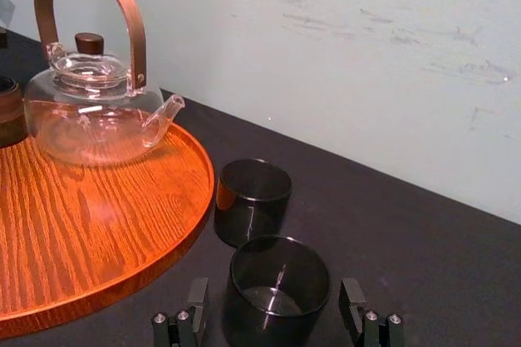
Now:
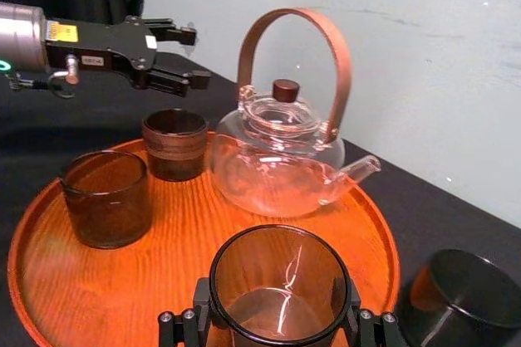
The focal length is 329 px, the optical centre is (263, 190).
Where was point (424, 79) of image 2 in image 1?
[234, 32]
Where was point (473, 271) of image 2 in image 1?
[265, 176]
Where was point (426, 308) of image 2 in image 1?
[226, 206]
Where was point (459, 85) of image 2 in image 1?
[260, 35]
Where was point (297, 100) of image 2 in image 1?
[106, 53]
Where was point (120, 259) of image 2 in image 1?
out of view
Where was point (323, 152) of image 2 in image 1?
[136, 98]
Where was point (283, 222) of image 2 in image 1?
[114, 169]
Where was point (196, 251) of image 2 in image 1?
[20, 205]
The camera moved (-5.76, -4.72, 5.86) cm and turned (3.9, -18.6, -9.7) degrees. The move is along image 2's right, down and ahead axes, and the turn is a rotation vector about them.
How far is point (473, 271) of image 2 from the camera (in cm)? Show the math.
In image 1: (265, 176)
Lens distortion: small
Without the rotation = (265, 176) rotated by (-3.9, 18.6, 9.7) degrees = (376, 208)
Parallax in x = 376 - 473 = -97 px
Pixels from centre = 376 - 263 = 113 px
Depth = (focal length * move right - pixels from centre * move ahead) / parallax = (329 * (-5.76) - 113 * 5.86) / (-97) = (-1895.04 - 662.18) / (-97) = -2557.22 / (-97) = 26.4 cm
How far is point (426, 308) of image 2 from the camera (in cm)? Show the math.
In image 1: (226, 206)
Lens distortion: small
Without the rotation = (226, 206) rotated by (-3.9, 18.6, 9.7) degrees = (329, 232)
Parallax in x = 329 - 426 = -97 px
Pixels from centre = 329 - 263 = 66 px
Depth = (focal length * move right - pixels from centre * move ahead) / parallax = (329 * (-5.76) - 66 * 5.86) / (-97) = (-1895.04 - 386.76) / (-97) = -2281.8 / (-97) = 23.5 cm
